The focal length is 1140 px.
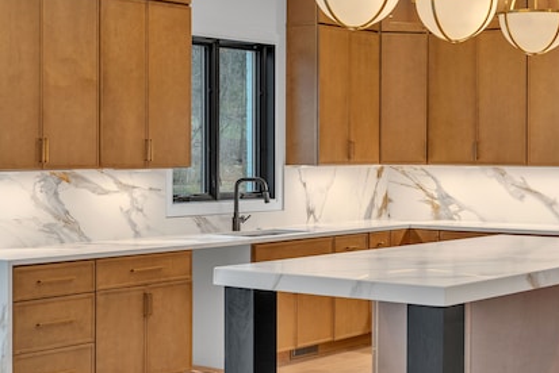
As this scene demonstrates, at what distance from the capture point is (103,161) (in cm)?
610

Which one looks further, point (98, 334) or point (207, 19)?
point (207, 19)

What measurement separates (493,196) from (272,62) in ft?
6.27

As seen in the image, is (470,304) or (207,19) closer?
(470,304)

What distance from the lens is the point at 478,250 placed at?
5314mm

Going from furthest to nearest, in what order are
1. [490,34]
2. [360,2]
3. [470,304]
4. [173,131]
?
[490,34] → [173,131] → [470,304] → [360,2]

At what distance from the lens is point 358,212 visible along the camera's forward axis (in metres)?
8.31

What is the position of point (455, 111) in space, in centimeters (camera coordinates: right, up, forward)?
(123, 53, 793)

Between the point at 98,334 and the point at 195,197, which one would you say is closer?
the point at 98,334

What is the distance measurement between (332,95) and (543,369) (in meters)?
3.04

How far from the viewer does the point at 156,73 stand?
642cm

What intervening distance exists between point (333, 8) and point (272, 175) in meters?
3.32

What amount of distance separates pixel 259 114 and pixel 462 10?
310 cm

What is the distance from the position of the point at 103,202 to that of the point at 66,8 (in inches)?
45.6

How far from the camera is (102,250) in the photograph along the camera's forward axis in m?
5.83

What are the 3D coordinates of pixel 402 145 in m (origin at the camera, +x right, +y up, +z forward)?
(0.87, 0.29, 8.03)

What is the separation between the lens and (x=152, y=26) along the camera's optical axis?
6.36 meters

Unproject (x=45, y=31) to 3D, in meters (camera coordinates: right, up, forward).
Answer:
(-1.18, 0.78, 5.79)

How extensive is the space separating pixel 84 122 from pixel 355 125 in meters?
2.36

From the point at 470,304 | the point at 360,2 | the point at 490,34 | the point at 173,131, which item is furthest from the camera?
the point at 490,34

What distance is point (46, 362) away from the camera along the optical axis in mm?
5560

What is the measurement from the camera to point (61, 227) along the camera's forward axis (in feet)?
20.5

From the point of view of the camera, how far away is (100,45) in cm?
608
